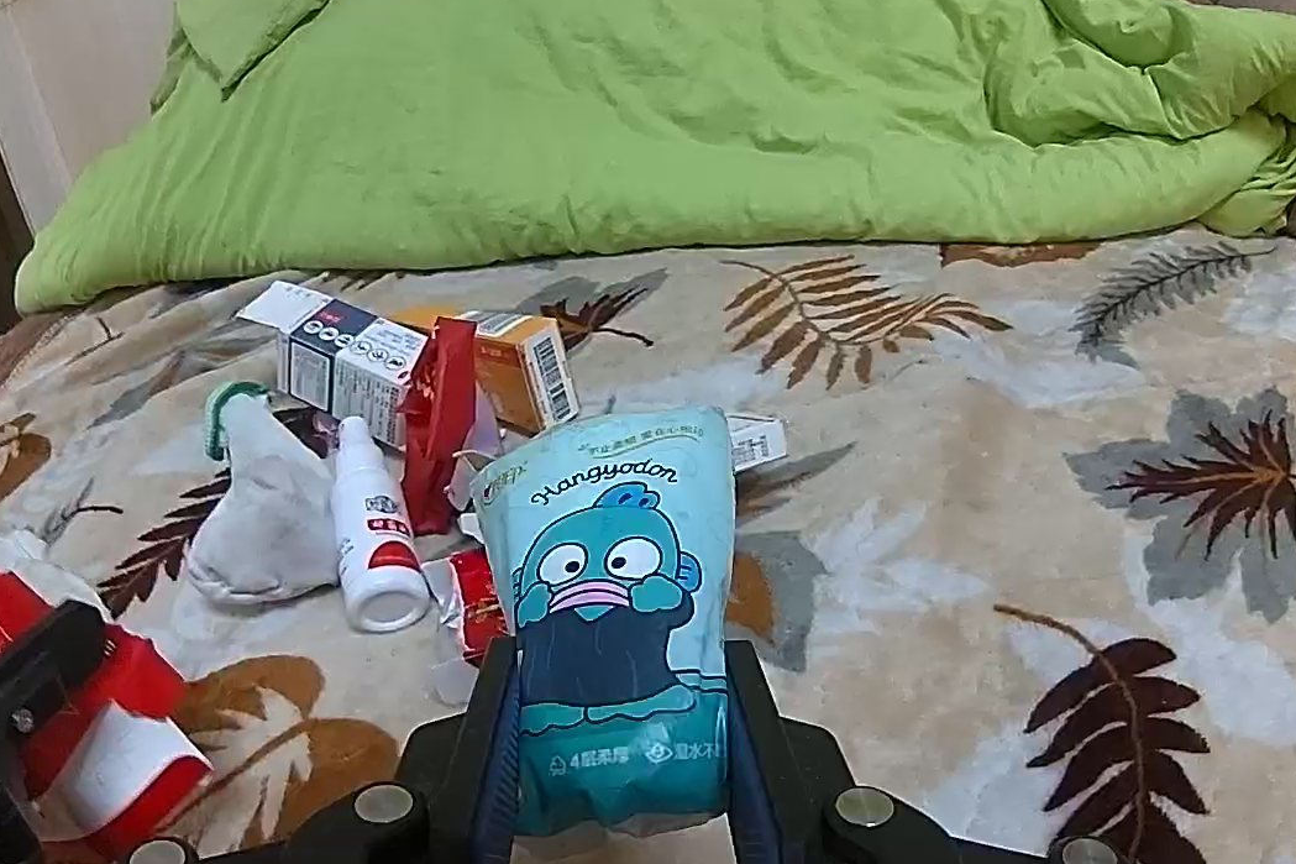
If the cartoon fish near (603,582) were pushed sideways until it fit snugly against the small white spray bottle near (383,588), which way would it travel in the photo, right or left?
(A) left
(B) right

(A) left

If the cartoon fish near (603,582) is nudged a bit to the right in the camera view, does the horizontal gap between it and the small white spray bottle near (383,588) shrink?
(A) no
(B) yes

(A) no

